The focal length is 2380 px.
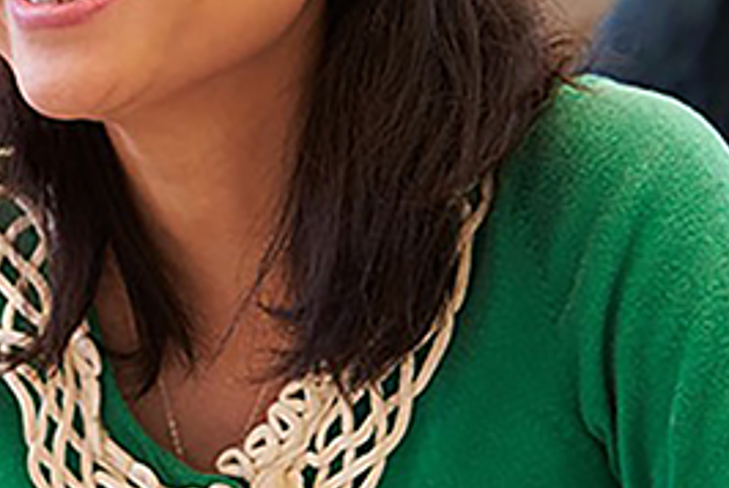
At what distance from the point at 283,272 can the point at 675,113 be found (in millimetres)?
239

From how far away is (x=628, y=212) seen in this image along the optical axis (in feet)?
4.22

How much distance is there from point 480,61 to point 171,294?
235 millimetres

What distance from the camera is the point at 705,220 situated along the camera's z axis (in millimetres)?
1276

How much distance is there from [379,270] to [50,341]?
0.21 m

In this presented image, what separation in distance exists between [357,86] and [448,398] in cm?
18

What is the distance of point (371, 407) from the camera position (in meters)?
1.33

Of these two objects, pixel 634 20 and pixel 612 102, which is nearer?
pixel 612 102

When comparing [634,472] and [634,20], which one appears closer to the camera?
[634,472]

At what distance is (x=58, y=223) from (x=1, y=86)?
0.10 meters

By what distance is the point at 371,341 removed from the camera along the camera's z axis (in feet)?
4.30

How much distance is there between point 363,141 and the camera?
1.33 m

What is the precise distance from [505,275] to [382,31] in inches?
6.0

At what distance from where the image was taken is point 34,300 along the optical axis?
142 cm

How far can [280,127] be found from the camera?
1.35 meters

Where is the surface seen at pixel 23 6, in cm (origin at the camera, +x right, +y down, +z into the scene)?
(-18, -12, 125)

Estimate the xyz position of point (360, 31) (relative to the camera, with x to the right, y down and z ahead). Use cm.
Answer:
(0, -12, 134)

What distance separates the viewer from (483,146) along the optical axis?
1313 mm

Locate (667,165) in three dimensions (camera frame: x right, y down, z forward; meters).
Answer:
(0.16, -0.04, 1.30)

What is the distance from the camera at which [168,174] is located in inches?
53.7
